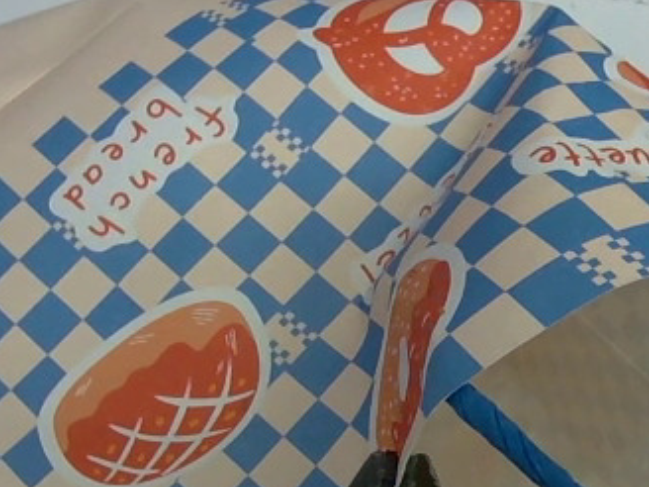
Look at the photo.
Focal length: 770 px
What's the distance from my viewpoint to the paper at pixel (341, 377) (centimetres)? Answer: 19.1 centimetres
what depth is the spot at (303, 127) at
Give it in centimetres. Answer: 21.6 centimetres
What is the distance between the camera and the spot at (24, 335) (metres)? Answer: 0.208 metres
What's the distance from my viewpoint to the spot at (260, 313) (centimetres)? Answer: 20.1 centimetres
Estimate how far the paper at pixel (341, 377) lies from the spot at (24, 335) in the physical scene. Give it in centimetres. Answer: 8.2 centimetres
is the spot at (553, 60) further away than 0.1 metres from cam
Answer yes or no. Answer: yes
